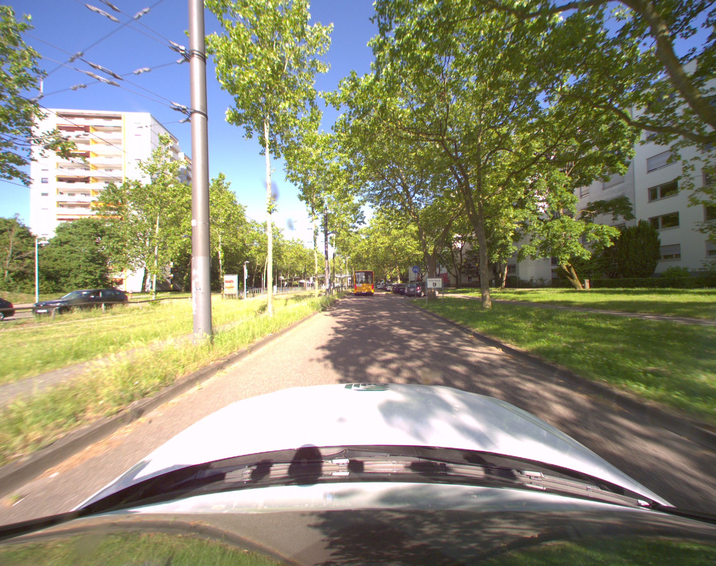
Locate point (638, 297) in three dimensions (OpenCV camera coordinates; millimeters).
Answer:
(13958, 802, 13576)

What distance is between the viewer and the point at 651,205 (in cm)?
2489

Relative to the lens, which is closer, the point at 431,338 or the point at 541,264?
the point at 431,338

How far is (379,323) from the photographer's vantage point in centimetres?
998

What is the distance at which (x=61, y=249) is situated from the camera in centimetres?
3575

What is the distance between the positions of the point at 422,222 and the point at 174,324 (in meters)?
20.2

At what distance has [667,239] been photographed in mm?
23759

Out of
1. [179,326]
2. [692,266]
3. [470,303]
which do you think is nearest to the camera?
[179,326]

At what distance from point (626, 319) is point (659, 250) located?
82.1 ft

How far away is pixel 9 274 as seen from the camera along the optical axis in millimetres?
29389

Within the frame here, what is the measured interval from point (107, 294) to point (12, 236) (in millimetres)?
31878

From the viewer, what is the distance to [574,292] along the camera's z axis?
18.7 meters

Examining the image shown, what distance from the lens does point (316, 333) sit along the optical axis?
26.7ft

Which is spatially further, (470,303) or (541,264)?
(541,264)

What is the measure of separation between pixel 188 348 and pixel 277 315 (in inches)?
164

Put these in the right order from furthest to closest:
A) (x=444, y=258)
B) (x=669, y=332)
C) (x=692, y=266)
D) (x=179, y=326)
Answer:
(x=444, y=258)
(x=692, y=266)
(x=179, y=326)
(x=669, y=332)

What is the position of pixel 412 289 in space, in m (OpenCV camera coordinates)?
(5.03, 0.84, 27.40)

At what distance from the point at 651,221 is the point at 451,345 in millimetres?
31889

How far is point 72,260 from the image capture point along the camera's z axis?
35641 mm

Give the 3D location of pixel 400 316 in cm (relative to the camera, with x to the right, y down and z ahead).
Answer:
(164, 154, 1187)

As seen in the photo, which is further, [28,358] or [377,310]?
[377,310]

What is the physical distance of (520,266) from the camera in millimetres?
36894

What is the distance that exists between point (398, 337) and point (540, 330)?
3550 millimetres
